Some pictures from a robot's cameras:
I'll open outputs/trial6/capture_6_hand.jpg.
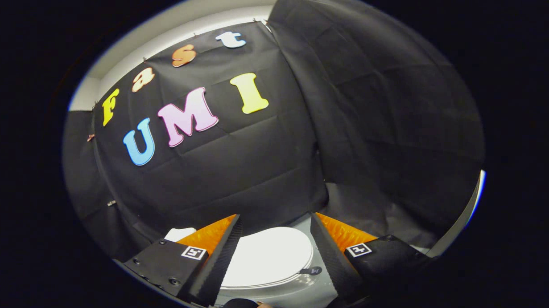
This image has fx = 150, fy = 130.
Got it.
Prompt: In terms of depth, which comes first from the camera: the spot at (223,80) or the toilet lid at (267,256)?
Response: the toilet lid at (267,256)

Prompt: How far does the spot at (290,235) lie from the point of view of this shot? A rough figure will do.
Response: 523 mm

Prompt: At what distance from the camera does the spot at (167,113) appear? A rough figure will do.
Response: 730 mm

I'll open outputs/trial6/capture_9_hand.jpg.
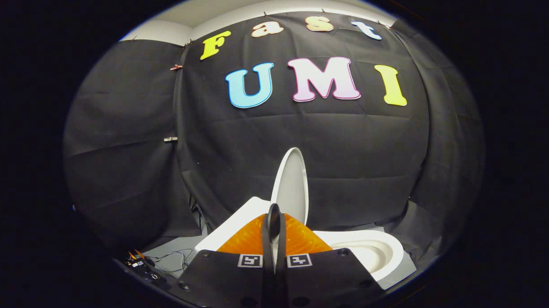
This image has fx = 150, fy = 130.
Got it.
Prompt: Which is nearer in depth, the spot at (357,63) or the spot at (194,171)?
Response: the spot at (357,63)

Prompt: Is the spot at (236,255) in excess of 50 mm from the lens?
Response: yes

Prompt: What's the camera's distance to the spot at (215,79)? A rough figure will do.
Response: 828 mm

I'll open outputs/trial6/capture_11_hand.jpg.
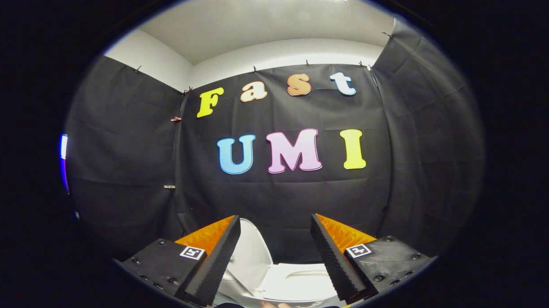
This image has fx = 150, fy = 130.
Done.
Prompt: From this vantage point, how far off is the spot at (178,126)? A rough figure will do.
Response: 1281 mm

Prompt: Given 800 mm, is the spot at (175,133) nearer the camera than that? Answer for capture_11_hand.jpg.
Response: no

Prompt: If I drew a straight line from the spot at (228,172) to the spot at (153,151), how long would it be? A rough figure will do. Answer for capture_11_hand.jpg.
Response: 763 mm

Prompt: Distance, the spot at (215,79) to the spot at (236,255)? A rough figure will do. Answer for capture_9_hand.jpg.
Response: 1078 mm

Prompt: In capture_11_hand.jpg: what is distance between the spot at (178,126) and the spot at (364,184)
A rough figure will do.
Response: 1770 mm

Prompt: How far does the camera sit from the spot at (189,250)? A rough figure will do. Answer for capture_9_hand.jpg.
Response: 871 mm

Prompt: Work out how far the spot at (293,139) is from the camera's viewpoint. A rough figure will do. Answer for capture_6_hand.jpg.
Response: 945 mm

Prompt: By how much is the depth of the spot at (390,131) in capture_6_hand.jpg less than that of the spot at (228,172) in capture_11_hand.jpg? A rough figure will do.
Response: 553 mm

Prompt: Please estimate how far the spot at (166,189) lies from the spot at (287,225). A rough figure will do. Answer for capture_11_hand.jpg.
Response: 1104 mm

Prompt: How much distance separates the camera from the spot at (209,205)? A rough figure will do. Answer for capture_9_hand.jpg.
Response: 1075 mm

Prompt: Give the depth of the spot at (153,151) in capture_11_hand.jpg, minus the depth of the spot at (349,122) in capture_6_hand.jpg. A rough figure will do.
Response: 283 mm

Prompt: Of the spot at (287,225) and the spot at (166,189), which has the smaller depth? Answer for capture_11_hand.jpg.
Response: the spot at (287,225)

